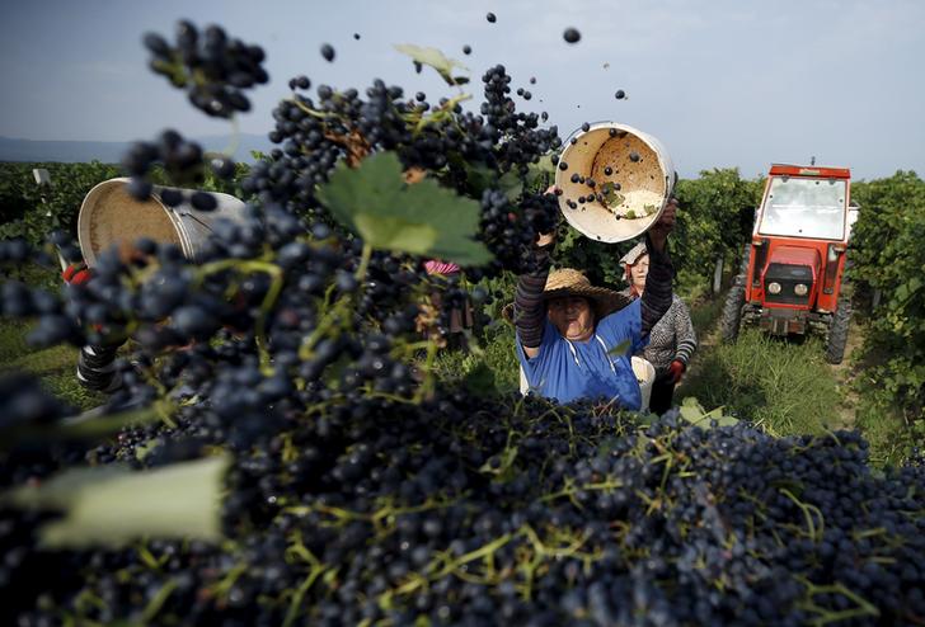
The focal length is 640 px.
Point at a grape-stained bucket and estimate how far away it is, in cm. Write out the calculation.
Pixel: (146, 220)
Edge pixels: (78, 221), (243, 218)
Span in the image = √((243 − 78)² + (221 − 218)²) = 165 px
Real span ≈ 39.1 cm
Depth = focal length × real span ÷ span in the image = 640 × 39.1 ÷ 165 = 151.7 cm
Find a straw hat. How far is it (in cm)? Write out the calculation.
Pixel: (578, 288)
Edge pixels: (508, 303), (630, 300)
Span in the image = √((630 − 508)² + (303 − 300)²) = 122 px
Real span ≈ 40.4 cm
Depth = focal length × real span ÷ span in the image = 640 × 40.4 ÷ 122 = 211.9 cm
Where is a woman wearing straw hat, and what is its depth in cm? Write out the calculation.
Pixel: (587, 325)
Edge pixels: (531, 389), (676, 201)
Span in the image = √((676 − 531)² + (389 − 201)²) = 237 px
Real span ≈ 76.6 cm
Depth = focal length × real span ÷ span in the image = 640 × 76.6 ÷ 237 = 206.9 cm
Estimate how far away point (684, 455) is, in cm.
102.5
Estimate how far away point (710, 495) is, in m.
0.969
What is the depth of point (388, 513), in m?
0.843
